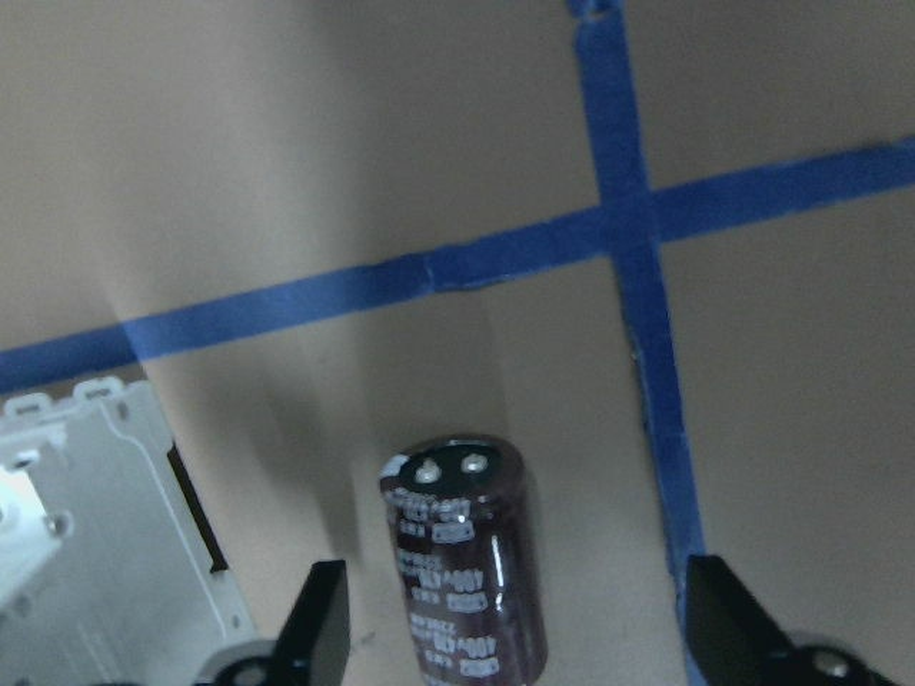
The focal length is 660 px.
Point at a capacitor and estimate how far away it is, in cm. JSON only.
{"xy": [452, 489], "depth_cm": 13.0}
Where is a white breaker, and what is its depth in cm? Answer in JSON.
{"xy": [112, 593], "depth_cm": 12.4}
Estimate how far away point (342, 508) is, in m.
0.16
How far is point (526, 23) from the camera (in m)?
0.12
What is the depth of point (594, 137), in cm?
13.1
